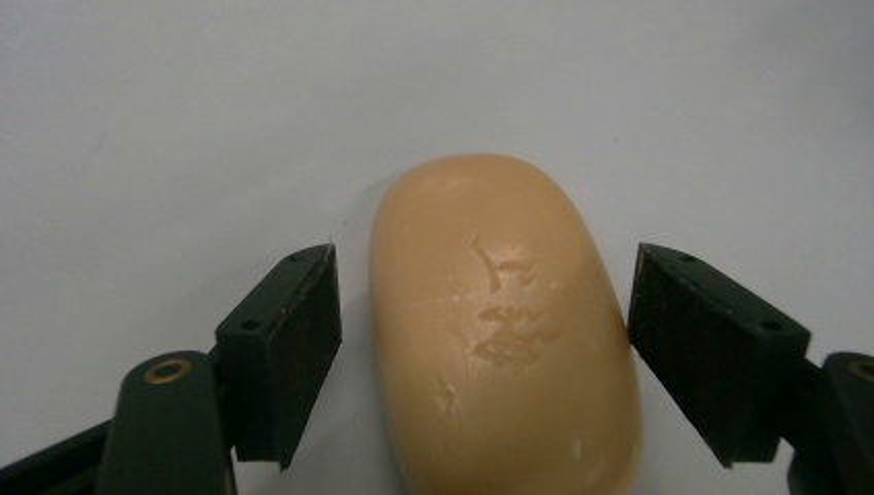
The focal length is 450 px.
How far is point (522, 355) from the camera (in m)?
0.091
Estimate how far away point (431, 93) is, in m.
0.152
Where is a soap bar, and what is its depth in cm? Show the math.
Location: (508, 376)
Endpoints: (375, 341), (619, 316)
Apparent span = sqrt((619 - 375)^2 + (341 - 316)^2) = 245 px
Physical span: about 5.1 cm
Depth = focal length * physical span / apparent span = 450 * 5.1 / 245 = 9.4 cm
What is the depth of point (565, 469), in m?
0.084
